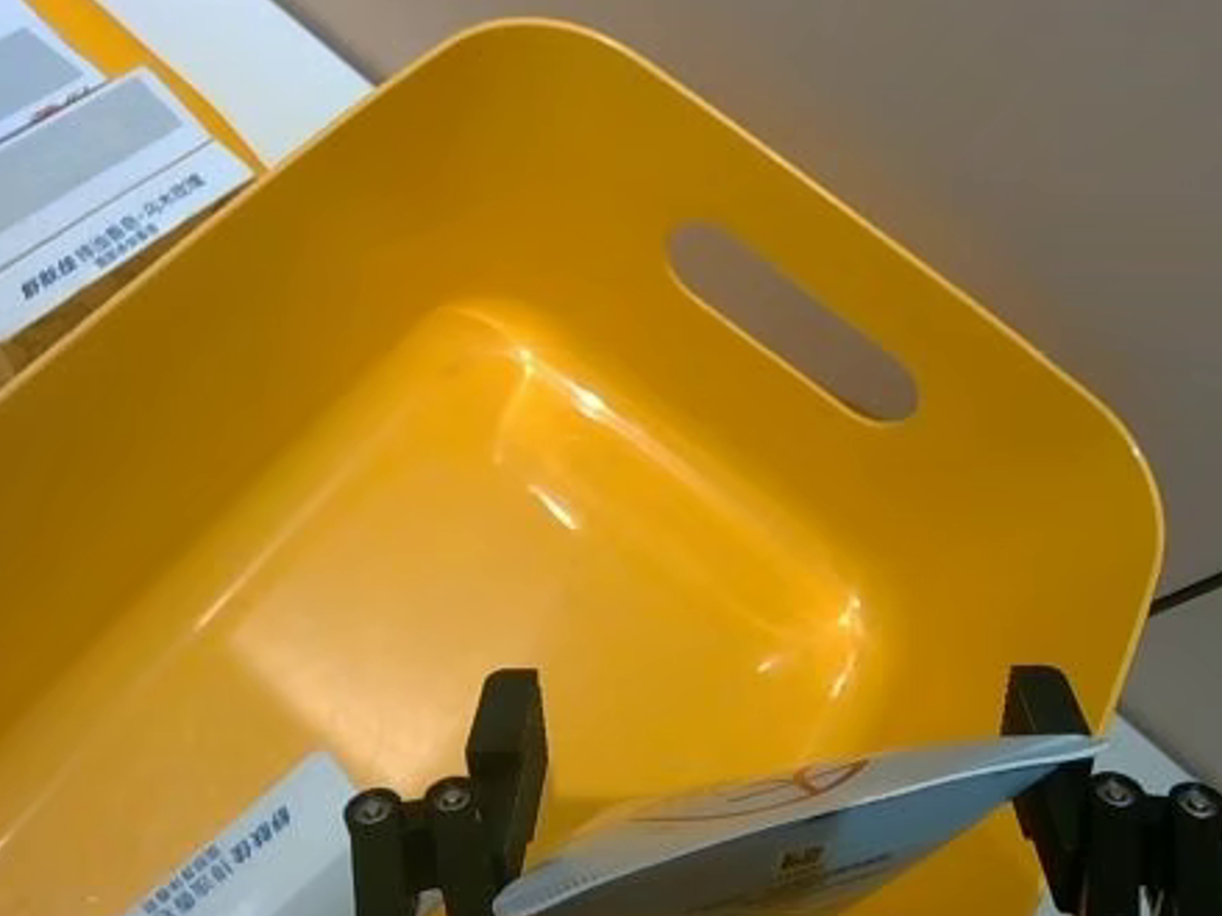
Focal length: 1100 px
the crimp size along longest axis (m): 0.07
